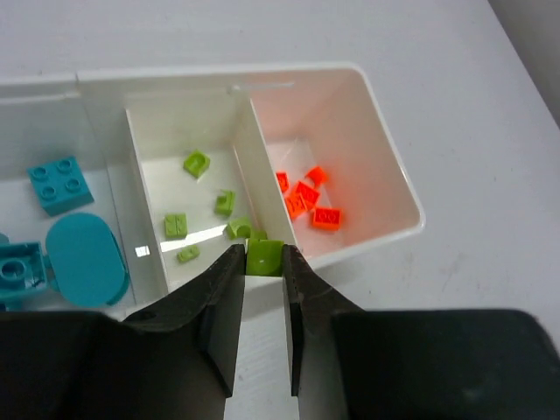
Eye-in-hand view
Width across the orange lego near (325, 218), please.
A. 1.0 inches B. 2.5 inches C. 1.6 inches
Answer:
A
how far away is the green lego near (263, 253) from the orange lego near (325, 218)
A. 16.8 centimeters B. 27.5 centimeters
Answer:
A
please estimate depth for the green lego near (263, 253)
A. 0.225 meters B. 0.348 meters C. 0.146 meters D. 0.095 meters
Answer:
C
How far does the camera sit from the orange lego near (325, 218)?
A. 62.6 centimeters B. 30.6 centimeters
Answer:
B
